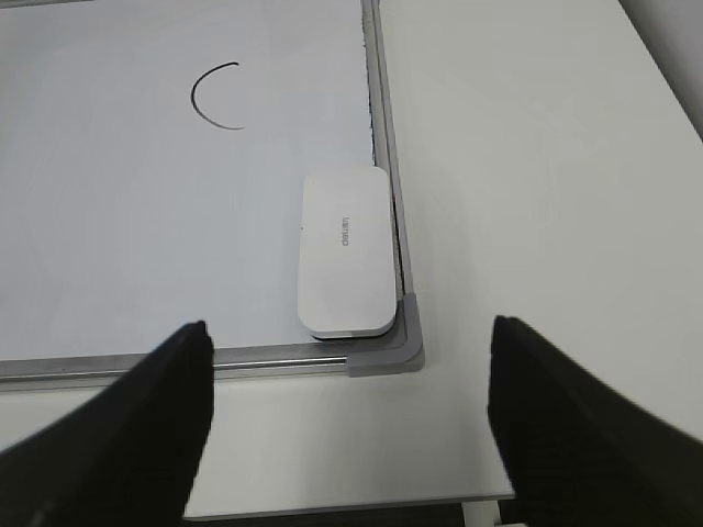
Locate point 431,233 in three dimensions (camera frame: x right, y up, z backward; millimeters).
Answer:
(56, 7, -391)

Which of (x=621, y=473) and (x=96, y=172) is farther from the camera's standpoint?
(x=96, y=172)

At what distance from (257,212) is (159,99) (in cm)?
16.6

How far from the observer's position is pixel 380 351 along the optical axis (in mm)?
328

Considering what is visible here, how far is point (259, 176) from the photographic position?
1.396 feet

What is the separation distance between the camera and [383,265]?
0.343 m

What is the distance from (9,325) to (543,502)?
377mm

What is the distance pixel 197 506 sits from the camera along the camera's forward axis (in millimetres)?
299

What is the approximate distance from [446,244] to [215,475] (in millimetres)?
210

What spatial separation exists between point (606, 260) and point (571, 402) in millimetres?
317

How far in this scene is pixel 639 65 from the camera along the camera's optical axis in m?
0.477

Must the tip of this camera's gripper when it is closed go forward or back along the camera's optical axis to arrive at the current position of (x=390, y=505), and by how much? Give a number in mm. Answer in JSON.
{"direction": "forward", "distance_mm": 174}

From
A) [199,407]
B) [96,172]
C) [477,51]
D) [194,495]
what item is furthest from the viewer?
[477,51]

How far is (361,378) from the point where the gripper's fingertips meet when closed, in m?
0.220

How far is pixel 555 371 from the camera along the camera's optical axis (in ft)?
0.309

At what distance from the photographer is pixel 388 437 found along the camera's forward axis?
313 millimetres

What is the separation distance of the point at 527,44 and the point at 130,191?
1.227ft

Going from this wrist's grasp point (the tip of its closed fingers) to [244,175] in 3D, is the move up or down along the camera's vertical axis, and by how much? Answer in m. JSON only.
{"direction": "up", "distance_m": 0.080}

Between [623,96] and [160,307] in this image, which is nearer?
[160,307]

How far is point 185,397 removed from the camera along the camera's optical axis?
0.100 m

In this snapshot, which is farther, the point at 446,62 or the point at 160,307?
the point at 446,62

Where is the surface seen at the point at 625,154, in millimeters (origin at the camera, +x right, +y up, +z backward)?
(210, 69, -421)

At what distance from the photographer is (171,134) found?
0.458 meters

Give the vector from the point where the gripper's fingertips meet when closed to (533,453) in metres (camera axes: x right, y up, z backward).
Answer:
(0.033, -0.013, 0.023)

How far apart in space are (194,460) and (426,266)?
0.924 ft

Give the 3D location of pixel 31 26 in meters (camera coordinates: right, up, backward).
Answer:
(-0.334, 0.224, -0.561)

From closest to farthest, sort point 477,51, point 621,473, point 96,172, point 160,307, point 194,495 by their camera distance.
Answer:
point 621,473 → point 194,495 → point 160,307 → point 96,172 → point 477,51
